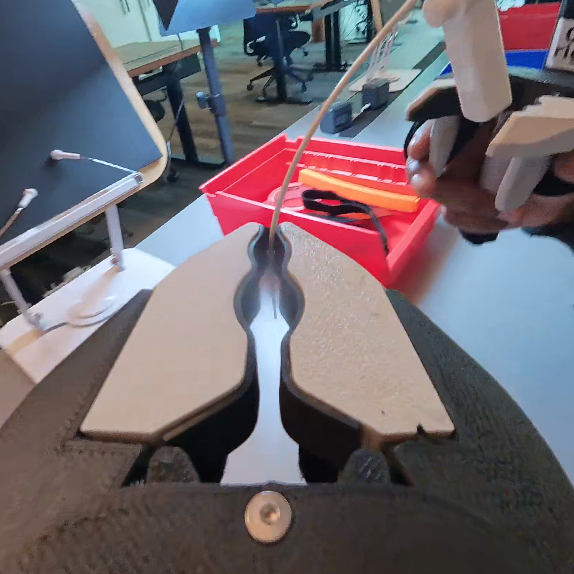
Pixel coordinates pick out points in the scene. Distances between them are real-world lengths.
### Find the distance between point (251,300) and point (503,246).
20.8in

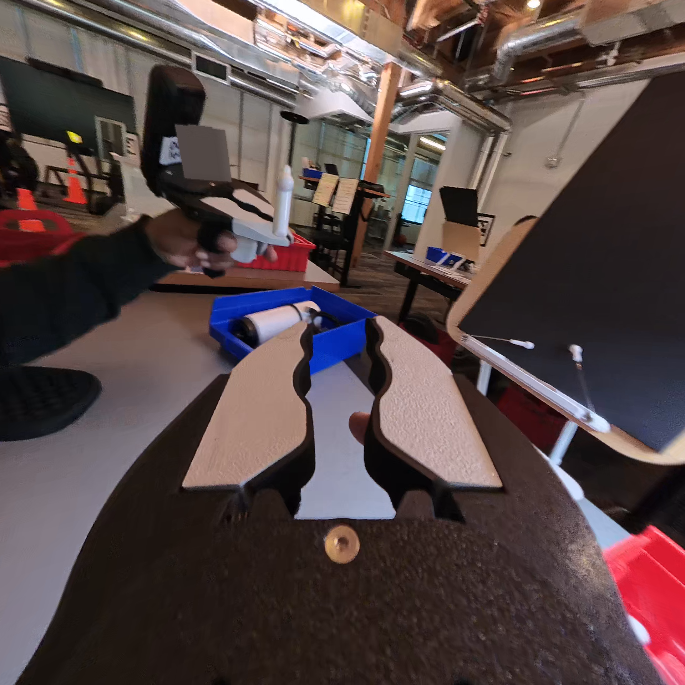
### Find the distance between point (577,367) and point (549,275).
5.6in

